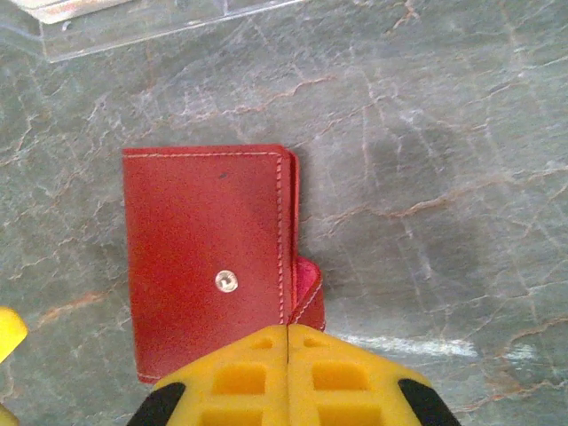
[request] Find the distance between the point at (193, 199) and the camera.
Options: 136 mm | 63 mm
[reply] 136 mm
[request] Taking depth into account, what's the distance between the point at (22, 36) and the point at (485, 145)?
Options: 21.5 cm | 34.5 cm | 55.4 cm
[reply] 21.5 cm
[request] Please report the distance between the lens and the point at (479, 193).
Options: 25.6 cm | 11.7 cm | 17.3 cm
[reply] 11.7 cm
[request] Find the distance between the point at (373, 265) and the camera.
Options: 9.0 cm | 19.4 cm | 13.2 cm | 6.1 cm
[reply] 13.2 cm
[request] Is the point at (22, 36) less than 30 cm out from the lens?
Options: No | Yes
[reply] Yes
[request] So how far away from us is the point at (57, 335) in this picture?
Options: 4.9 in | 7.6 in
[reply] 7.6 in
